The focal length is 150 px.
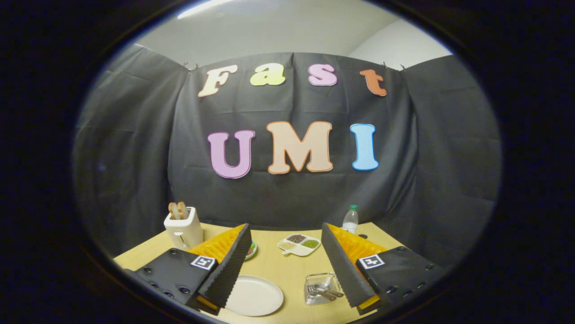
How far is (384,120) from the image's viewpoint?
810 mm

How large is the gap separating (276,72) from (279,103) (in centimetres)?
32.2

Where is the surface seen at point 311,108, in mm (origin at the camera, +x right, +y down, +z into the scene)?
(128, -417, 834)

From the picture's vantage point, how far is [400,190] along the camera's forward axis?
2.643ft

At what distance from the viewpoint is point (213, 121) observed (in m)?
0.85

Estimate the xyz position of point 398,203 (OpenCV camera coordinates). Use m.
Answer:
(0.757, 0.288, 0.805)

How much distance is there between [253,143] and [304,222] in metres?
0.62

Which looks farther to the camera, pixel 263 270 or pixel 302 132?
pixel 302 132

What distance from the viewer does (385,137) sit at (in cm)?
81.4

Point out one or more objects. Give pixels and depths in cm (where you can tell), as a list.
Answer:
- clear wire cutlery holder [320, 288]
- pale wooden bench [287, 266]: 43.9 cm
- clear plastic bottle [350, 219]
- round white plate [254, 296]

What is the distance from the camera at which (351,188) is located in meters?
0.83

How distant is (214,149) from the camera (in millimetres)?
847

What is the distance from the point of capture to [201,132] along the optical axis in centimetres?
85.2

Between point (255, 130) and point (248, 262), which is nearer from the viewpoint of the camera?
point (248, 262)

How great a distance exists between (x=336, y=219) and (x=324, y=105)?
0.82 metres

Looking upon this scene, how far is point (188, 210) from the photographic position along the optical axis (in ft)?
1.81

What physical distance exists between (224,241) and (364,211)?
928 mm

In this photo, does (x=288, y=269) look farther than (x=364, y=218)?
No
